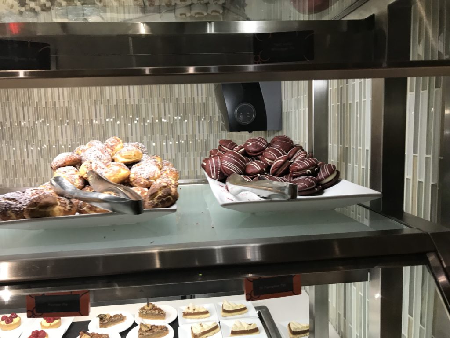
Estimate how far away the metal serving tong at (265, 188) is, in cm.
67.4
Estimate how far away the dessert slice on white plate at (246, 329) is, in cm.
121.8
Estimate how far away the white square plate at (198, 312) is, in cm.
133.6
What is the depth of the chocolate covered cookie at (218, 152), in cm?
115.7
